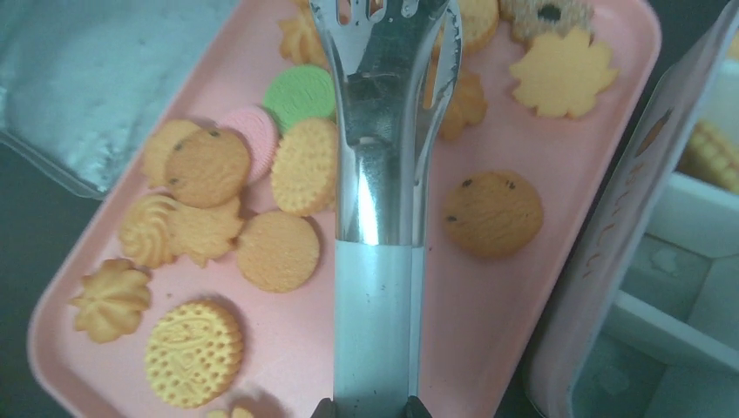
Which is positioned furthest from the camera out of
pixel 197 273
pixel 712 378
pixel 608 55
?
pixel 197 273

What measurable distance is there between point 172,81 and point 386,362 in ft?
0.731

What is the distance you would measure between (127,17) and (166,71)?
0.061m

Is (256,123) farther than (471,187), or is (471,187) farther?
(256,123)

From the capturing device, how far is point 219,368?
0.171 meters

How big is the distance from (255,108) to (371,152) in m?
0.130

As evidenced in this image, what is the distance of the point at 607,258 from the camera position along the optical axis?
12.6 centimetres

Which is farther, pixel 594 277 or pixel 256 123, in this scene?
pixel 256 123

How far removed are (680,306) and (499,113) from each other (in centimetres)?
11.1

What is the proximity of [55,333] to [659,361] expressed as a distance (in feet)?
0.936

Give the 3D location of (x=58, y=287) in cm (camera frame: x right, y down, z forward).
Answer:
(-16.4, 4.2, 20.0)

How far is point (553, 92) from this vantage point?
17.0 centimetres

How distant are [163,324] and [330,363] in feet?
0.276

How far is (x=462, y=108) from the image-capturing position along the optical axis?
0.597ft

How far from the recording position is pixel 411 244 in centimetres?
9.6

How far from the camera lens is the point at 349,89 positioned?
0.093 meters

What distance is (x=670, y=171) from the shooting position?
0.379 ft

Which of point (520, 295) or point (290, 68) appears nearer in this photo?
point (520, 295)

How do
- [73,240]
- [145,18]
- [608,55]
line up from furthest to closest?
[145,18], [73,240], [608,55]

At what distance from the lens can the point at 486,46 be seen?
7.73 inches

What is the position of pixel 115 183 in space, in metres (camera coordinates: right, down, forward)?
(-0.150, -0.016, 0.225)

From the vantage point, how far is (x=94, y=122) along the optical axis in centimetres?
24.0

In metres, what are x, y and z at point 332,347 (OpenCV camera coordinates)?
(-0.015, 0.063, 0.173)
